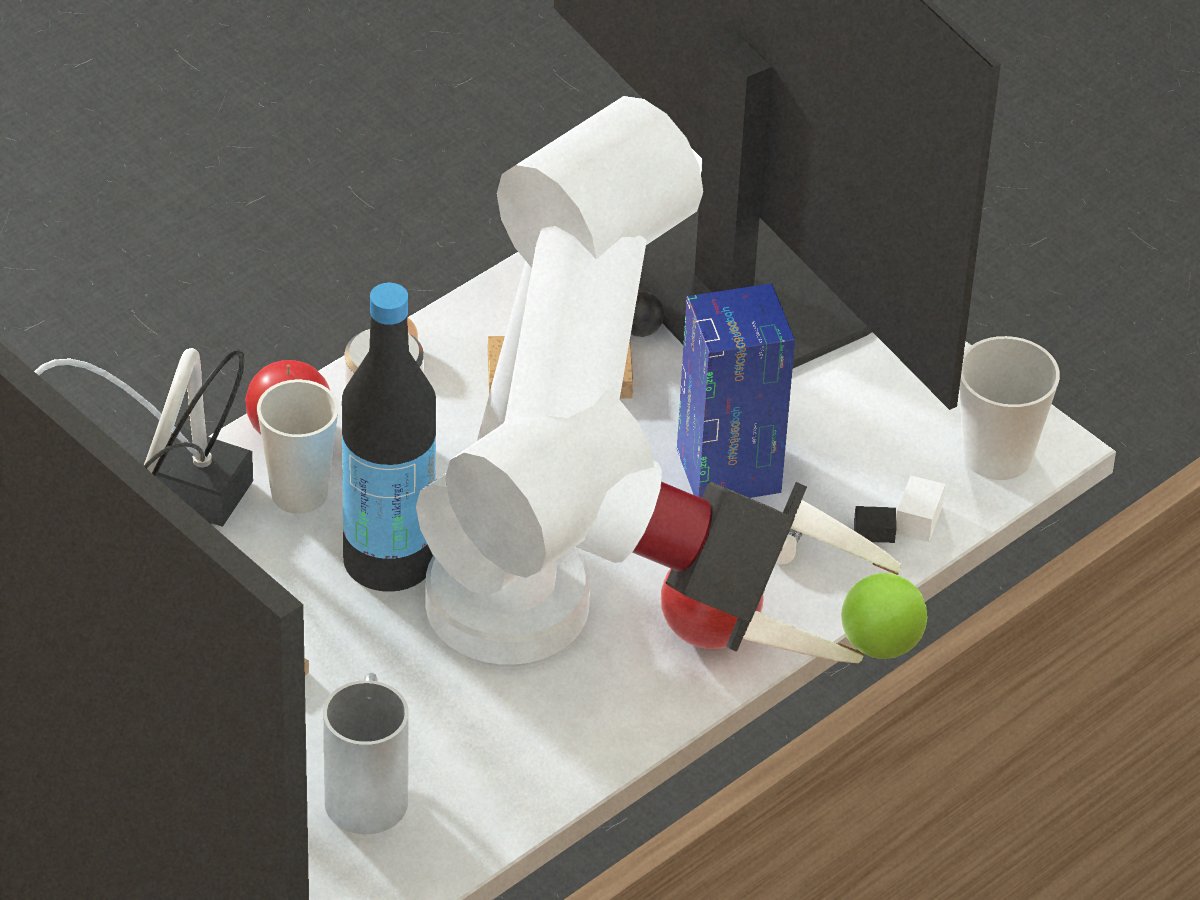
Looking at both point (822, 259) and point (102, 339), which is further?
point (102, 339)

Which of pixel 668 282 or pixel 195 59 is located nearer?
pixel 668 282

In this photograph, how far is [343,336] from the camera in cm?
493.8

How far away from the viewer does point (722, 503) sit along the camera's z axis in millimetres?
3250

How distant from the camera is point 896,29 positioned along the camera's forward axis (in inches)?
140.76

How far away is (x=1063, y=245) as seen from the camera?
5.08 m

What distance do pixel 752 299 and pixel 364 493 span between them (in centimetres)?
36.2

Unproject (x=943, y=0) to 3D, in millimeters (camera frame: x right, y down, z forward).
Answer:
(411, -537, 5378)

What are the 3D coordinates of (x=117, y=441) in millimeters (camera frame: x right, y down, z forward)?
(-516, -9, 4813)

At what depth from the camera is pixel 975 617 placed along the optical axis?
3.19 metres

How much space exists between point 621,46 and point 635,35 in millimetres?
34

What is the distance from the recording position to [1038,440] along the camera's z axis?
3.82 m

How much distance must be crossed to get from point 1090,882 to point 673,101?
2.700 ft

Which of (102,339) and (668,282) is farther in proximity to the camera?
(102,339)

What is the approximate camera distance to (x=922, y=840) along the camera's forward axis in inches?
129.80

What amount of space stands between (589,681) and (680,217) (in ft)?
1.65

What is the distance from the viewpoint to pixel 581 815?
3558 millimetres
